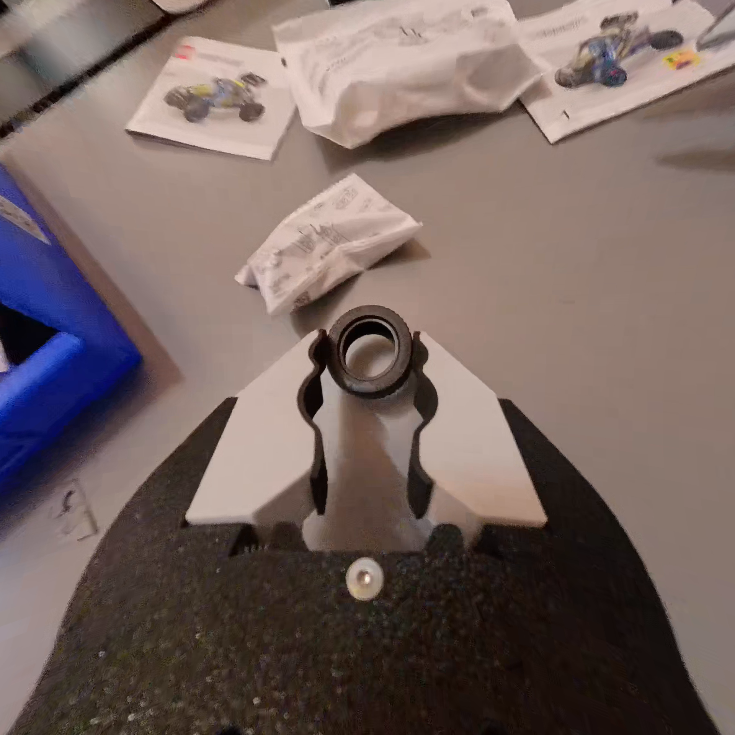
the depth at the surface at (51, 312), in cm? Approx. 14.2 centimeters
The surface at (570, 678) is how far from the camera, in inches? Approx. 1.6 inches
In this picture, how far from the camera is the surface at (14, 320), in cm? Approx. 18.9 centimeters
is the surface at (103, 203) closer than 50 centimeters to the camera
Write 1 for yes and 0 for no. 1
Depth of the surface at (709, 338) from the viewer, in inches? Approx. 6.2 inches
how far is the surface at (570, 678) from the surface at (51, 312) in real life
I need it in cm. Approx. 21.0 centimeters
